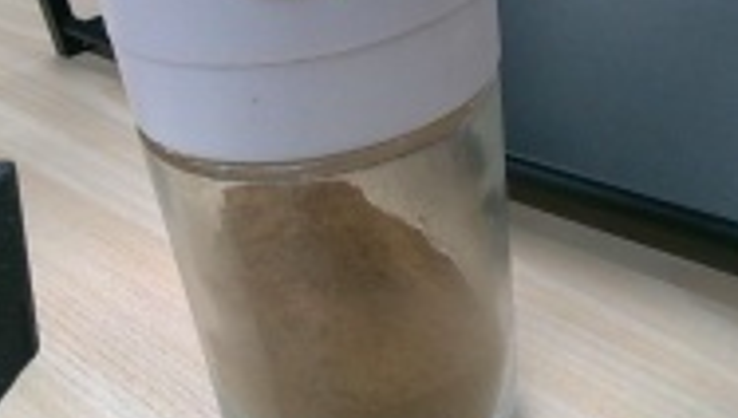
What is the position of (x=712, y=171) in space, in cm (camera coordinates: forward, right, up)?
(23.7, 9.5, 1.1)

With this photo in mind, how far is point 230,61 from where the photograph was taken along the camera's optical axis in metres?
0.106

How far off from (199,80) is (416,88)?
0.028 m

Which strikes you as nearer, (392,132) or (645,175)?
(392,132)

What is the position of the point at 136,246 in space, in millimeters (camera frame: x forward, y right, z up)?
(253, -68, -11)

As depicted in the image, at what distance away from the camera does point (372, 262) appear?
0.126 m

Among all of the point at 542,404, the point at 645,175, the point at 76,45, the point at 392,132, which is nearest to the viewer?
the point at 392,132

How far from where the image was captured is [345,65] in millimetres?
107

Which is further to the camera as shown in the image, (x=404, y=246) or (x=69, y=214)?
(x=69, y=214)

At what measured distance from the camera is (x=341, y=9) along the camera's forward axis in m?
0.103

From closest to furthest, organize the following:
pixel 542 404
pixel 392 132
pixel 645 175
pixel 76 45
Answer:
pixel 392 132, pixel 542 404, pixel 645 175, pixel 76 45

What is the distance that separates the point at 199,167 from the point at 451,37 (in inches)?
1.54

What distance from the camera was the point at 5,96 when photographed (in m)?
0.357

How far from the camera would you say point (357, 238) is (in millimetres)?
123

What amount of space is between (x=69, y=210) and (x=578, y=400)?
0.171 metres

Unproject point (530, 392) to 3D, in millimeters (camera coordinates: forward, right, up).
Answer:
(188, 35, -39)

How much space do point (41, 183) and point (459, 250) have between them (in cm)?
20.3

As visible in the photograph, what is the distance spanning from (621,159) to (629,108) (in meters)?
0.031

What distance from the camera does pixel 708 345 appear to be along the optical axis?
0.193m

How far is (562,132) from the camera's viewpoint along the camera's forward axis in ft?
0.866

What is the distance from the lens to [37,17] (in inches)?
17.21

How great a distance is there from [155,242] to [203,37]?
0.514ft
